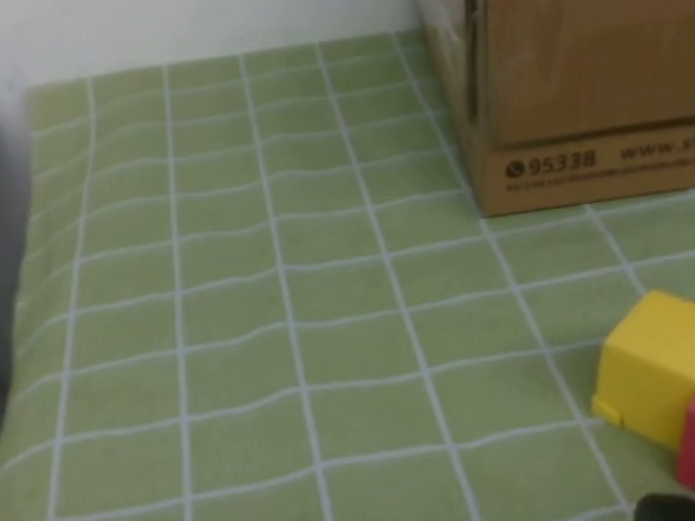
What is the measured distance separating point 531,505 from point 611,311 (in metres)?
0.107

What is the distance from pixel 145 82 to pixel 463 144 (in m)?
0.215

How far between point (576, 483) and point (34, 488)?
7.58 inches

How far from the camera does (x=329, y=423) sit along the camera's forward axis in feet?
1.170

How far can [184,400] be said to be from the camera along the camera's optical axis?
373mm

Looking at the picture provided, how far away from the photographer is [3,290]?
69.0 cm

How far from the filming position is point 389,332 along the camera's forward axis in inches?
15.56

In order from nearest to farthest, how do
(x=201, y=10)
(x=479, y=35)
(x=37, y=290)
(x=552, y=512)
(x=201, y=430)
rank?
1. (x=552, y=512)
2. (x=201, y=430)
3. (x=479, y=35)
4. (x=37, y=290)
5. (x=201, y=10)

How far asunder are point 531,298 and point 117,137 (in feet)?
0.866

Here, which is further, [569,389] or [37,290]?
[37,290]

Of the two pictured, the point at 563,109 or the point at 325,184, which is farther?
the point at 325,184

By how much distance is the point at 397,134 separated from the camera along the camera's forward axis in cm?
52.1

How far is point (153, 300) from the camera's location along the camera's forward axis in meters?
0.425

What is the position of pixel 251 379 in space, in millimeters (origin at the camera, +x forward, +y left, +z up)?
(378, 38, -47)

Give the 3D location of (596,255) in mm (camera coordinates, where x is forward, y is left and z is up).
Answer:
(424, -109, 2)

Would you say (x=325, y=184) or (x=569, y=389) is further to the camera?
(x=325, y=184)

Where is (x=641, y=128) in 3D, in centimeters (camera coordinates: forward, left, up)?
(43.0, -12.8, 5.7)

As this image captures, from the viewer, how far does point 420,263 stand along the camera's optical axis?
431 mm

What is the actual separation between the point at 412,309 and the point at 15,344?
182 mm

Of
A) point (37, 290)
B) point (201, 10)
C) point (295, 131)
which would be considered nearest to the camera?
point (37, 290)

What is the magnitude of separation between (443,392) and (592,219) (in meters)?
0.130

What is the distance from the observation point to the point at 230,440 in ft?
1.160

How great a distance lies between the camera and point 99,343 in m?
0.406
